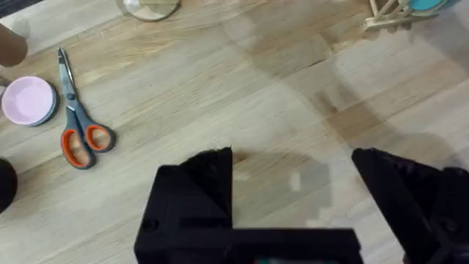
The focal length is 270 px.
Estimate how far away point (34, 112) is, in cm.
42.6
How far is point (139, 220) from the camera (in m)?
0.405
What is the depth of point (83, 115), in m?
0.423
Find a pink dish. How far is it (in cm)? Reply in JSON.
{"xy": [27, 100], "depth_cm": 43.0}
